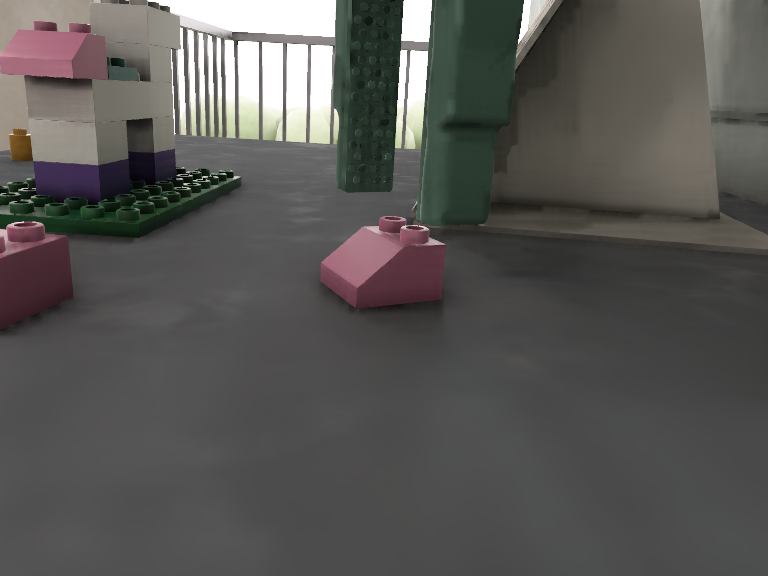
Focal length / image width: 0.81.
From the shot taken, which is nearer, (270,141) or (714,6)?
(714,6)

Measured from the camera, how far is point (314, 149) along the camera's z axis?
27.60 inches

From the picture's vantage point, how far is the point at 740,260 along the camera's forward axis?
0.964 feet

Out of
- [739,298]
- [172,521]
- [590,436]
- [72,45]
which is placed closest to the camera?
[172,521]

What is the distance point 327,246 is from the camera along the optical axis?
27.5 centimetres

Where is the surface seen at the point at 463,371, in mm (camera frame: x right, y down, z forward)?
(20, 21, 158)

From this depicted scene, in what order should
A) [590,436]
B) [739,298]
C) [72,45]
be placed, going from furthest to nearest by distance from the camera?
[72,45] > [739,298] > [590,436]

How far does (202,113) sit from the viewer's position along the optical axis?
2172.2 cm

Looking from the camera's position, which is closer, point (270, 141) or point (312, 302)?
point (312, 302)

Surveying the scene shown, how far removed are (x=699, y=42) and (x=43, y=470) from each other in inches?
15.13

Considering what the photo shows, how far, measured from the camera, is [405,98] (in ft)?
10.094

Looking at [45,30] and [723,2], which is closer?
[45,30]

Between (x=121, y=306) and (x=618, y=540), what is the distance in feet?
0.494

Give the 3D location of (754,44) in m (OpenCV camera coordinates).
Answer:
(0.312, -0.205, 0.531)

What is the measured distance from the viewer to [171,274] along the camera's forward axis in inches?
8.79

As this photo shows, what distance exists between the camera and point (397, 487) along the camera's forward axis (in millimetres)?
110

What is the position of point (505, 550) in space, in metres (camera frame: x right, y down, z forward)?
(0.019, 0.040, 0.097)

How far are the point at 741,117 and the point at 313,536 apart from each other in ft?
1.887

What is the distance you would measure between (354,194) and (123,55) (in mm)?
156

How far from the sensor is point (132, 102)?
1.066ft

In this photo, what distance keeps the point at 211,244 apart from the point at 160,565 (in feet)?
0.628

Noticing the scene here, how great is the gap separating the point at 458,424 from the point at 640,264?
6.96 inches

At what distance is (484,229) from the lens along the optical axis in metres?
0.323
